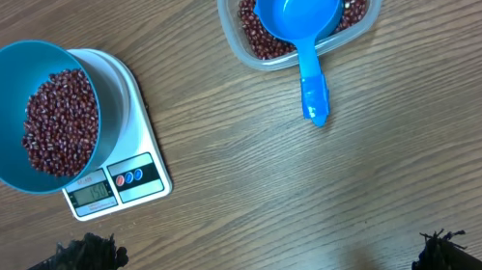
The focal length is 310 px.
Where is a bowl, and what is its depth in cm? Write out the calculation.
Location: (15, 70)
Opposite edges: (3, 180), (77, 59)
Span in pixels = sqrt((77 - 3)**2 + (180 - 59)**2) = 142 px
Physical span ~ 16.2 cm
Depth = focal length * physical span / span in pixels = 310 * 16.2 / 142 = 35.4 cm
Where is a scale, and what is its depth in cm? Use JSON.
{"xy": [129, 181], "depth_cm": 41.6}
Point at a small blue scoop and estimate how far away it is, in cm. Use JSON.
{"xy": [298, 7], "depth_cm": 35.1}
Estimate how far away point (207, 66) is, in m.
0.408
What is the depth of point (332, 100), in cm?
38.4
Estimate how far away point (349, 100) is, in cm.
38.0
